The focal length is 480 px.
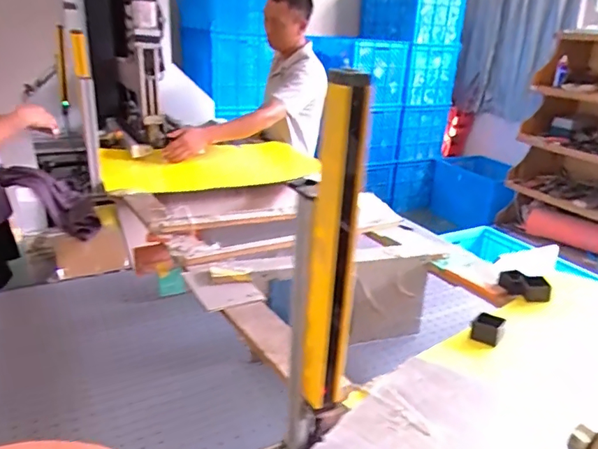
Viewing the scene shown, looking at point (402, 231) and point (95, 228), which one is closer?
point (402, 231)

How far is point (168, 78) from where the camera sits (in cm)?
237.7

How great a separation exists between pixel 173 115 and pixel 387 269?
1.957 metres

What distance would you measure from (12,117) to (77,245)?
54.7cm

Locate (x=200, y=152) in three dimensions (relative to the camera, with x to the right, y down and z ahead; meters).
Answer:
(-0.423, -0.308, 2.096)

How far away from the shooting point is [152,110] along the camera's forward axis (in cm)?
257.2

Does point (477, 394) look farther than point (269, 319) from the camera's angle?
No

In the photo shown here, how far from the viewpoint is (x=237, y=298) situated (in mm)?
962

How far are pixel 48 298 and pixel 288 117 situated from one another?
44.63 inches

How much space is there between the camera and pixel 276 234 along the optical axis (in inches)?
49.08

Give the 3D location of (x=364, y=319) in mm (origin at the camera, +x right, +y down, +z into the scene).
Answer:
(156, 224, 1138)

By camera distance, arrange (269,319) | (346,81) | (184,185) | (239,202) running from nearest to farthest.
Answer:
1. (346,81)
2. (269,319)
3. (239,202)
4. (184,185)

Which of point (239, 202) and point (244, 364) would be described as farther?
point (239, 202)

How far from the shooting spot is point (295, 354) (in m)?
0.531

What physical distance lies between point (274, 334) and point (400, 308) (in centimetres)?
42.8

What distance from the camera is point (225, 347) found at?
3.713 feet

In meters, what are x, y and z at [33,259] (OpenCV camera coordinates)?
(-0.913, 0.119, 1.707)

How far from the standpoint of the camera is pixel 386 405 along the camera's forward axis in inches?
24.85

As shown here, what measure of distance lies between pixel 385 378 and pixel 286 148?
63.33 inches

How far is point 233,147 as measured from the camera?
2.174m

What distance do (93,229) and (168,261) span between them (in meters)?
0.520

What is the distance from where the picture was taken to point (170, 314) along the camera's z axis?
4.233ft

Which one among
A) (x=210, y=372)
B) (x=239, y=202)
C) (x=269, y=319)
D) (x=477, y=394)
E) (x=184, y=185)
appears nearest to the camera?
(x=477, y=394)
